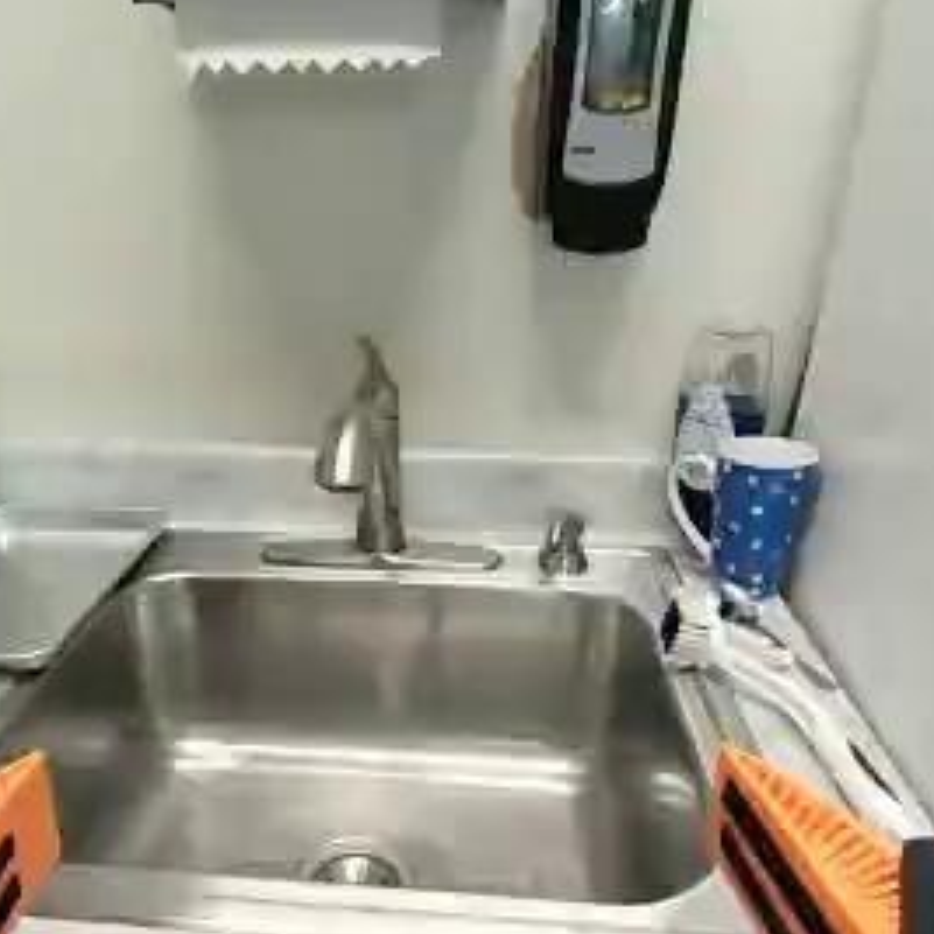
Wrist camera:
(1) In the real world, how long is the dotted blue mug, in centimetres? Roughly is fine. Leave out the unit.
Solution: 15
(2) Estimate the camera's range to the dotted blue mug. Use centimetres. Roughly is fine. Leave out the unit.
Solution: 76
(3) What is the distance between the camera and the faucet at (355, 460), in centimetres? Roughly is fine. Leave out the unit.
Solution: 66
